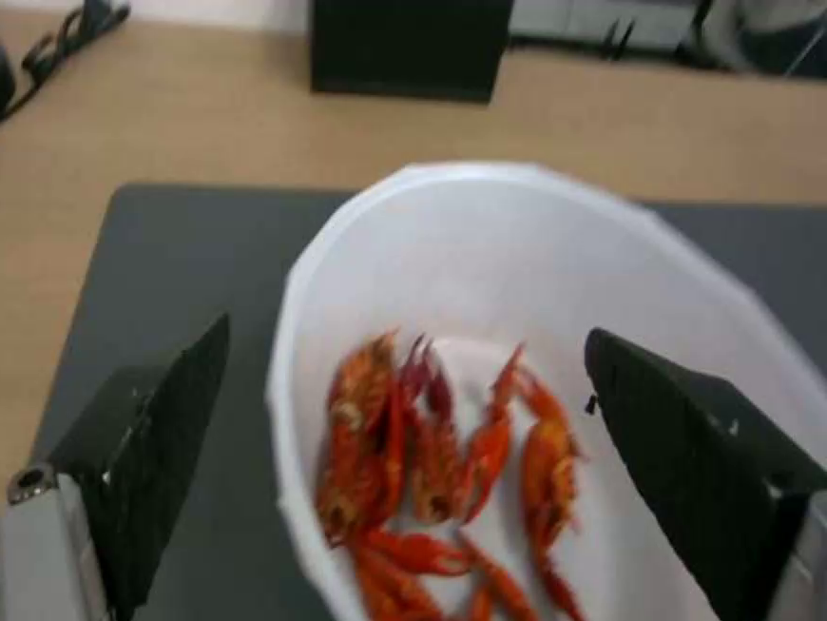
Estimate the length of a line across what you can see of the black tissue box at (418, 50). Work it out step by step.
Actual size ≈ 19.9 cm
Edge pixels: (311, 50), (503, 50)
Apparent size = 503 - 311 = 192 px
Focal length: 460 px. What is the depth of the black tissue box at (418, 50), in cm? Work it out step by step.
Depth = focal length × actual size / apparent size = 460 × 19.9 / 192 = 47.7 cm
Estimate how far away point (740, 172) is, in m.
0.51
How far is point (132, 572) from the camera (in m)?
0.09
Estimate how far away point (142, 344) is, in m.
0.29
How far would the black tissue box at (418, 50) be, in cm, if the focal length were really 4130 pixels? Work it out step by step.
Depth = focal length × actual size / apparent size = 4130 × 19.9 / 192 = 428.1 cm
